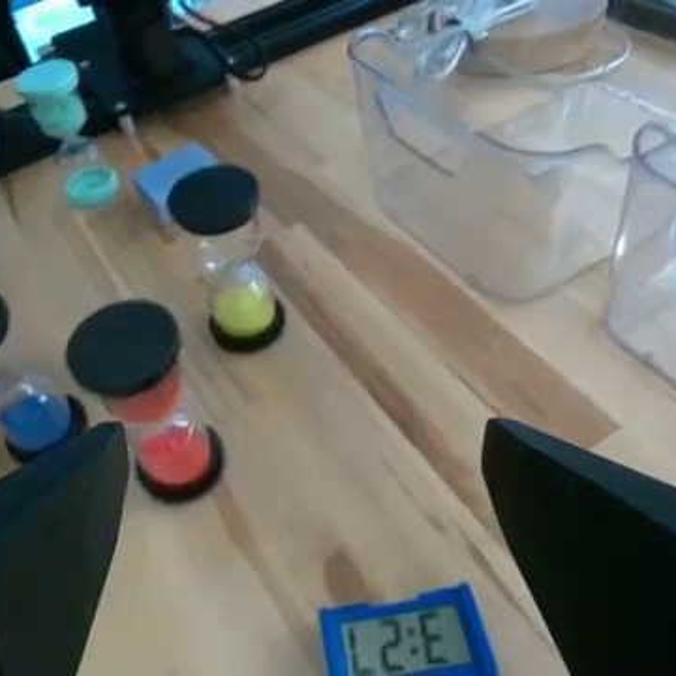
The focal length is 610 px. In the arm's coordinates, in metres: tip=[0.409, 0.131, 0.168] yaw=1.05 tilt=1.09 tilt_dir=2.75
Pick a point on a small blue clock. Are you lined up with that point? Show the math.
Small blue clock: at (402, 635)
Where the gripper would land if it went straight down: (391, 672)
Offset right in the picture ~ 0.007 m
Offset up in the picture ~ 0.010 m
Picture right, in the arm's axes = (cos(yaw), sin(yaw)) = (cos(1.05), sin(1.05)) = (0.498, 0.867)
Picture up, in the arm's axes = (-sin(yaw), cos(yaw)) = (-0.867, 0.498)
Move = offset right * picture right + offset up * picture up = 0.007 * (0.498, 0.867) + 0.010 * (-0.867, 0.498) = (-0.005, 0.011) m
Target = tip + move = (0.409, 0.131) + (-0.005, 0.011) = (0.404, 0.142) m
Distance to move = sqrt((-0.005)**2 + 0.011**2) = 0.012 m
Lined up (within 0.02 m)? 0.012 < 0.02, so yes
